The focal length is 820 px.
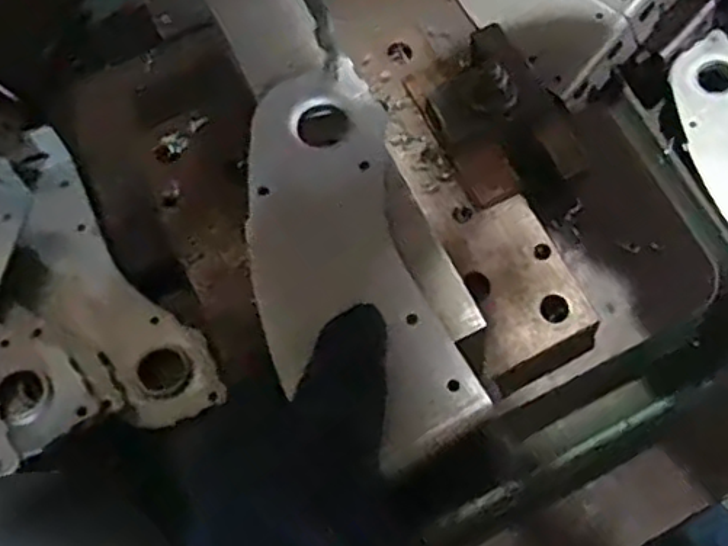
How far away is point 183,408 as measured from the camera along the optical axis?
434 millimetres

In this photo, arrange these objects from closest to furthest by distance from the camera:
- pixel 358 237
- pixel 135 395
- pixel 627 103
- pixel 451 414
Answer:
pixel 451 414 → pixel 358 237 → pixel 135 395 → pixel 627 103

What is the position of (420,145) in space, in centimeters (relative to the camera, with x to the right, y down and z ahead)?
(3.2, -7.0, 44.9)

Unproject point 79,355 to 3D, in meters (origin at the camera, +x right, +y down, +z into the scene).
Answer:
(-0.140, 0.040, 0.439)

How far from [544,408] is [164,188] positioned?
24.2cm

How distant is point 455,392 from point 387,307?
0.04m

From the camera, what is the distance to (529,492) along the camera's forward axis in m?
0.46

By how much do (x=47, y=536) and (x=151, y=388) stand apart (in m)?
0.10

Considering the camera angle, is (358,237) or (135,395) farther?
(135,395)

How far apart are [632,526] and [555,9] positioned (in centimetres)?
30.4

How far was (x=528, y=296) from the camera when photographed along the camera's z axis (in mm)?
414

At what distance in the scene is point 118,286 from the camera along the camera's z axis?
1.511ft

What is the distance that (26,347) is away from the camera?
0.43 meters

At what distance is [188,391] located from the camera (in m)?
0.44

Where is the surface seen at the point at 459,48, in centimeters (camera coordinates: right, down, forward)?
(5.9, -13.8, 49.5)

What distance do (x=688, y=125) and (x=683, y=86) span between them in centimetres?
3.0

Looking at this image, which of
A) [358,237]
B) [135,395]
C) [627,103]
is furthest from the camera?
[627,103]

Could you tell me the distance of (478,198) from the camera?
1.429ft

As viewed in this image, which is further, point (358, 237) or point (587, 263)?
point (587, 263)

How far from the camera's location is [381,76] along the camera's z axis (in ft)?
1.54

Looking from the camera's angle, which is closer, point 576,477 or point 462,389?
point 462,389

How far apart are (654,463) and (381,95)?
263mm

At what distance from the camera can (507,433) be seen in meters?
0.46
